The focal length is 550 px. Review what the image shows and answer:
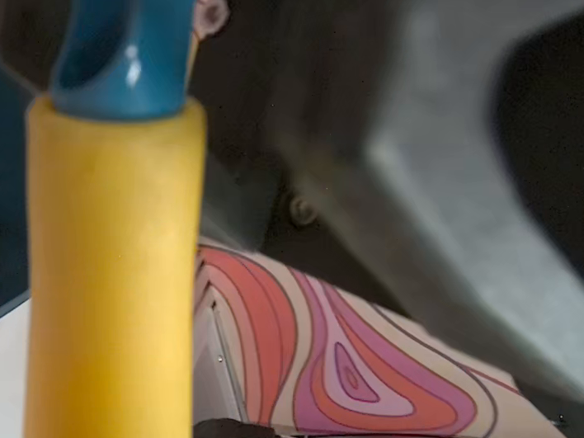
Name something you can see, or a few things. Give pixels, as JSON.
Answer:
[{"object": "blue-pronged plastic hand rake", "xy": [110, 304]}]

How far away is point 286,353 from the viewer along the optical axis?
31.22 inches

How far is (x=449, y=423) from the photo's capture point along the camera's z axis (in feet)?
2.643

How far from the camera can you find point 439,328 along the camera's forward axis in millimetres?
82

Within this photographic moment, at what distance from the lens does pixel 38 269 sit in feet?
0.204
